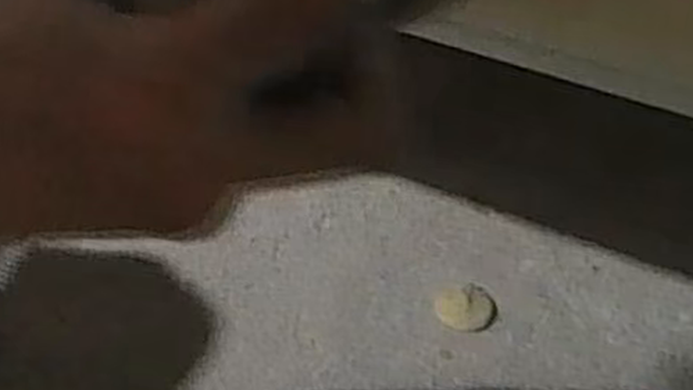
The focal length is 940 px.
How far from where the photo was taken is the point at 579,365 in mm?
582

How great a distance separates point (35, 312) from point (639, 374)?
0.360 metres

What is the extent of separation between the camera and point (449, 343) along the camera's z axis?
58.3cm

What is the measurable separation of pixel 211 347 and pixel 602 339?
0.771ft

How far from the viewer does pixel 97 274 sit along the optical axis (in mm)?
584

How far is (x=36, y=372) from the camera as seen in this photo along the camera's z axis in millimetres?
533

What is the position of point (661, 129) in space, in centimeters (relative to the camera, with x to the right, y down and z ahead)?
(18.3, -3.9, 58.9)

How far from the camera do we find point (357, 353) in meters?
0.570

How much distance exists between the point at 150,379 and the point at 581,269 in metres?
0.283

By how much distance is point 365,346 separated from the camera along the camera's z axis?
22.61 inches

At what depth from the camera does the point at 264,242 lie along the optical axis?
0.619m

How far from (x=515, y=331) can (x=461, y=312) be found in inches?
1.31

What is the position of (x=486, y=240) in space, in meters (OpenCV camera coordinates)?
(0.090, 0.030, 0.642)

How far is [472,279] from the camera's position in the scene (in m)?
0.616

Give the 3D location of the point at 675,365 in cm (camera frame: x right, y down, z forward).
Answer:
(18.9, 10.0, 58.7)

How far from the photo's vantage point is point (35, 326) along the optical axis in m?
0.553

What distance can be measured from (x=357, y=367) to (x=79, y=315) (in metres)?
0.172
